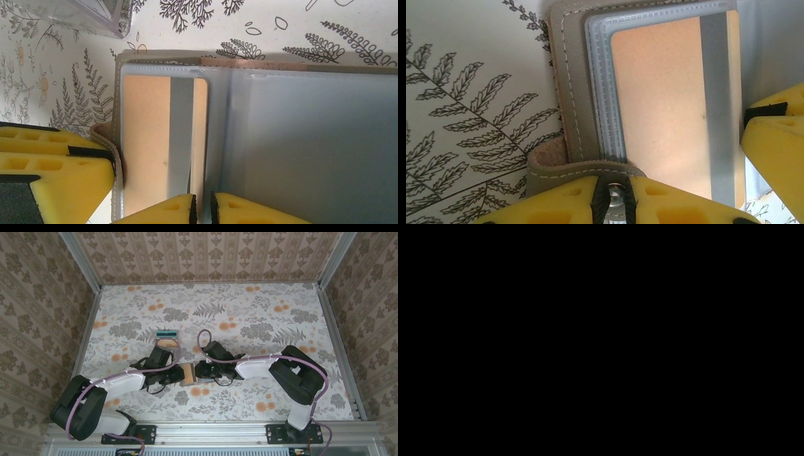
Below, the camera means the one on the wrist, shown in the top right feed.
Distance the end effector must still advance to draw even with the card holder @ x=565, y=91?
8 mm
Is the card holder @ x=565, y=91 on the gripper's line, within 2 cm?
No
